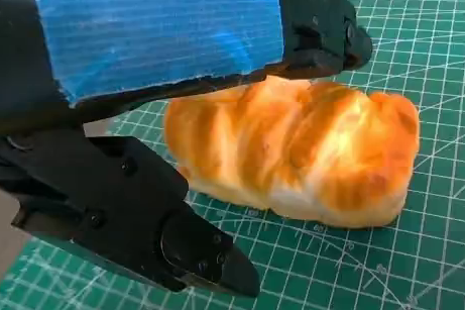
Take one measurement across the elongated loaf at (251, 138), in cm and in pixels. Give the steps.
Actual size ≈ 10.7 cm
Endpoints: (164, 122), (412, 169)
Apparent size = √((412 - 164)² + (169 - 122)²) = 252 px
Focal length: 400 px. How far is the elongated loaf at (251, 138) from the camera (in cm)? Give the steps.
Depth = focal length × actual size / apparent size = 400 × 10.7 / 252 = 17.0 cm
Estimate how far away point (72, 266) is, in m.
0.19
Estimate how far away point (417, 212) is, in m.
0.17
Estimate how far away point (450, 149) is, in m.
0.18
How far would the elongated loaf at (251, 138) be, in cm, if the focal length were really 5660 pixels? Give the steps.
Depth = focal length × actual size / apparent size = 5660 × 10.7 / 252 = 240.3 cm
